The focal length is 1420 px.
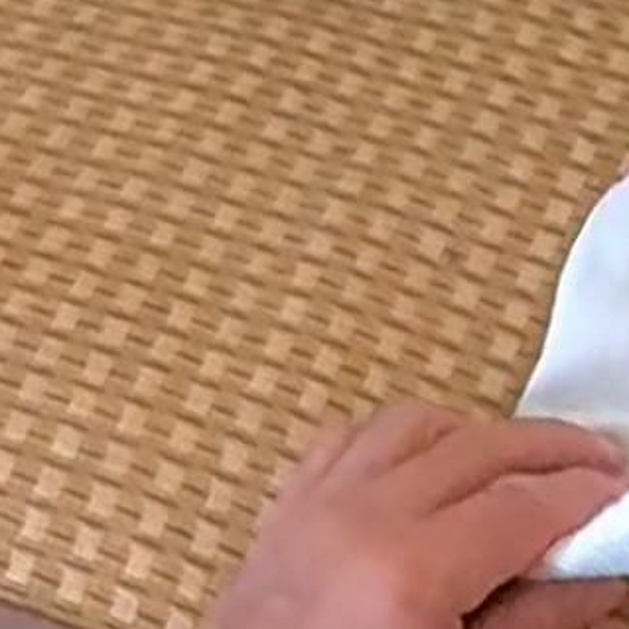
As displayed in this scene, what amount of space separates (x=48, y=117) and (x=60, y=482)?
0.150 m

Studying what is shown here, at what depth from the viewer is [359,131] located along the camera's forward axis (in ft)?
1.746

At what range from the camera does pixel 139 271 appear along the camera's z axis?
1.658ft

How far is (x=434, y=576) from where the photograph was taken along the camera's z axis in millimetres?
384

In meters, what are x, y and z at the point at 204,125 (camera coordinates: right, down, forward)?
(-0.042, -0.071, 0.534)

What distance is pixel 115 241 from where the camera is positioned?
512 mm

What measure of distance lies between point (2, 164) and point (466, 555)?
244mm

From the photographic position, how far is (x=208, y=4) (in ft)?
1.853

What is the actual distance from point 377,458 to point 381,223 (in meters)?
0.112

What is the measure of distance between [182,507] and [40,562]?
4.9 centimetres

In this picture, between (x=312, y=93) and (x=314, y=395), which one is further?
(x=312, y=93)

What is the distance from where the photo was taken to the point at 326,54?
549 millimetres

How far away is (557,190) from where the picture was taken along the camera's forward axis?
520 millimetres

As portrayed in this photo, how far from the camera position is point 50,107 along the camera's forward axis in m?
0.545

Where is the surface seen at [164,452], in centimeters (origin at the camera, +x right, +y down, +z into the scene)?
(-5.0, 4.6, 47.0)

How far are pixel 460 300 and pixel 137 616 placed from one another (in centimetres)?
15.4

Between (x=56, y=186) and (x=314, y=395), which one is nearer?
(x=314, y=395)

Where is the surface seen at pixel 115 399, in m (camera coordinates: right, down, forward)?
(-0.067, 0.029, 0.479)

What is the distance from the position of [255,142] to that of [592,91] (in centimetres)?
12.8

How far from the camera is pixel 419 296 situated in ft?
1.631
